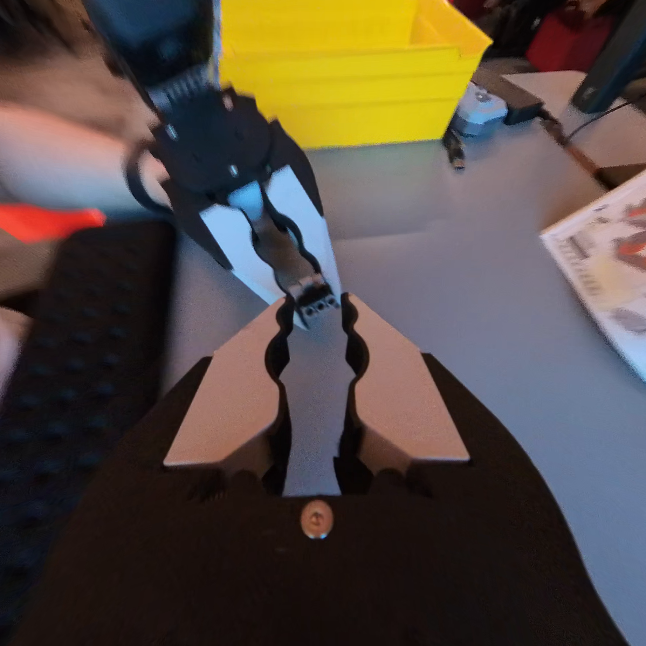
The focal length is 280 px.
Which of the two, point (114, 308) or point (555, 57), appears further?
point (555, 57)

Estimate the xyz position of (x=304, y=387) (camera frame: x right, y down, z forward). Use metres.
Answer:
(-0.015, 0.049, 0.213)

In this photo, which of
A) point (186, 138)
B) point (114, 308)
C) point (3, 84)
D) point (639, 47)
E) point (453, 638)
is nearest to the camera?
point (453, 638)

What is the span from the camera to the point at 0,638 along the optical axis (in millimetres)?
128

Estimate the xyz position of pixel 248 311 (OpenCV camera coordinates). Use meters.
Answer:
(-0.066, -0.010, 0.245)

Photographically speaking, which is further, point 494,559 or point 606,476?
point 606,476

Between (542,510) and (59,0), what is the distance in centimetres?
481.9

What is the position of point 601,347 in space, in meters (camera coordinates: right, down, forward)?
(0.233, 0.020, 0.239)

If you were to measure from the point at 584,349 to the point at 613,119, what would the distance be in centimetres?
43.3

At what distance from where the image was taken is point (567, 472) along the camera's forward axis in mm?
192

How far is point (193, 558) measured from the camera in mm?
45

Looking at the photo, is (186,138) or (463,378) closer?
(186,138)

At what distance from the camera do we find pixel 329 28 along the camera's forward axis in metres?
0.409

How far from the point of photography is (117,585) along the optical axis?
0.043 m

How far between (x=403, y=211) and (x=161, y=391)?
292mm

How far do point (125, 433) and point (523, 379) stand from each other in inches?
11.22

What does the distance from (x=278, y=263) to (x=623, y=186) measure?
32.6cm

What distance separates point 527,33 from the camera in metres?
2.202

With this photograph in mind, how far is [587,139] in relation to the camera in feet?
1.302

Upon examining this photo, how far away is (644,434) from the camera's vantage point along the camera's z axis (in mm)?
206

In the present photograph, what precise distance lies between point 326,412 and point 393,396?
13.5 cm

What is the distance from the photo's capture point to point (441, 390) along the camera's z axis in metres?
0.081

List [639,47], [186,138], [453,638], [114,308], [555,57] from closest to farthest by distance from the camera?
[453,638]
[186,138]
[114,308]
[639,47]
[555,57]
